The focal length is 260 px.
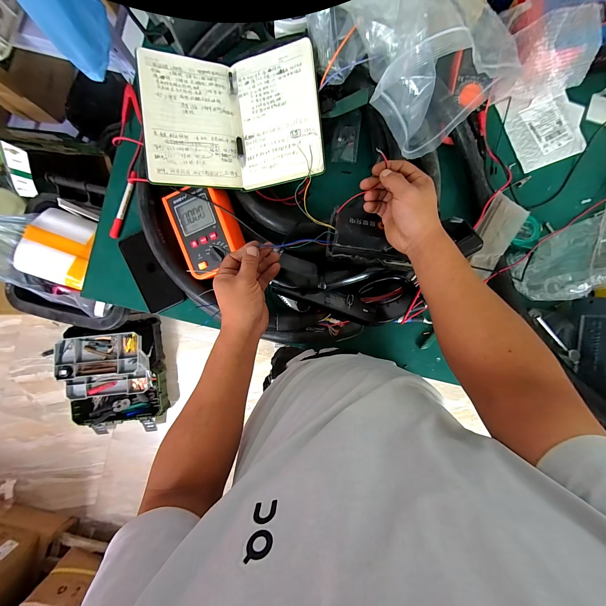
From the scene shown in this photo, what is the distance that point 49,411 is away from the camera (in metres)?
1.295

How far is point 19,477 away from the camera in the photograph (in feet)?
4.257

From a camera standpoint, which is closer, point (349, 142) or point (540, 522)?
point (540, 522)

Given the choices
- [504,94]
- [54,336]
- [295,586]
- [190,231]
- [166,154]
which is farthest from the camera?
[54,336]

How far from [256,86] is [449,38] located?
11.96 inches

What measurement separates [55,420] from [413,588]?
6.058 feet

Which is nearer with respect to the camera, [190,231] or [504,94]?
[190,231]

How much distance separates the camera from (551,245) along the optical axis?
0.523 meters

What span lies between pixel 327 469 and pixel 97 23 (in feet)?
2.680

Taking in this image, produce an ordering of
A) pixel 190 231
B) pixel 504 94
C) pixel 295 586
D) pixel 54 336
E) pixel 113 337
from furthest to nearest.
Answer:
pixel 54 336, pixel 113 337, pixel 504 94, pixel 190 231, pixel 295 586

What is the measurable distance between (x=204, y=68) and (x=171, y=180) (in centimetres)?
20.3

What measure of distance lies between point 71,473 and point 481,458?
1.957 m

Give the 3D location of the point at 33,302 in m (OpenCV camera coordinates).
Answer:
(-0.884, -0.001, 0.844)

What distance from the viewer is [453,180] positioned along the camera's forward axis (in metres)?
0.529

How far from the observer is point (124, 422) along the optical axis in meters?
1.283

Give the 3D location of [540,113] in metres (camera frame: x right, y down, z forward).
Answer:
(0.482, -0.386, 0.522)

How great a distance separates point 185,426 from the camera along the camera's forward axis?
11.62 inches

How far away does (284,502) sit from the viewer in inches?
7.46

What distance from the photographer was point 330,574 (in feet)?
0.461

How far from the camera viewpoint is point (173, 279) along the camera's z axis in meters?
0.469

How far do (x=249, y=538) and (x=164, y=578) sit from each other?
0.055 metres

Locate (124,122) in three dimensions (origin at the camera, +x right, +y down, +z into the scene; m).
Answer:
(-0.362, -0.364, 0.520)

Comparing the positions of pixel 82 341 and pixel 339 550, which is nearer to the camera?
pixel 339 550
